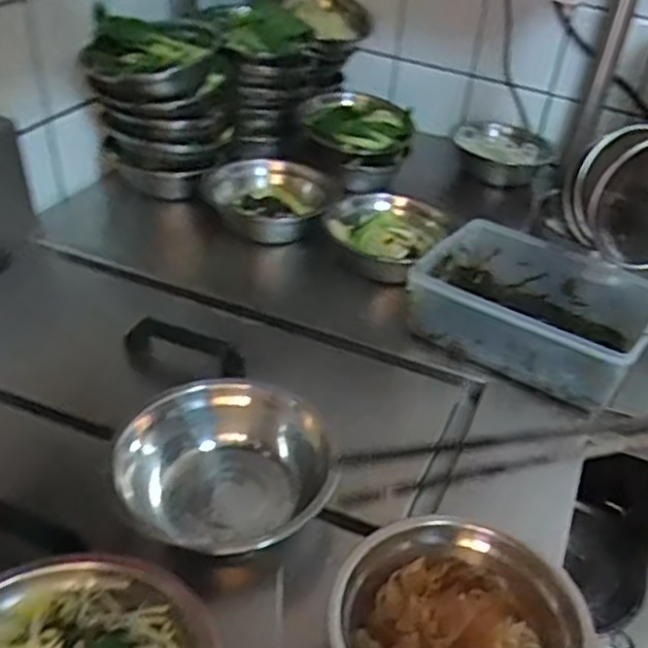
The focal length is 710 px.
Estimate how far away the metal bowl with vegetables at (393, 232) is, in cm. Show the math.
Edge pixels: (327, 208), (406, 279)
Actual span ≈ 14.7 cm
Span in pixels = √((406 − 327)² + (279 − 208)²) = 106 px
Distance from the camera = focal length × actual span ÷ span in pixels = 710 × 14.7 ÷ 106 = 98.5 cm
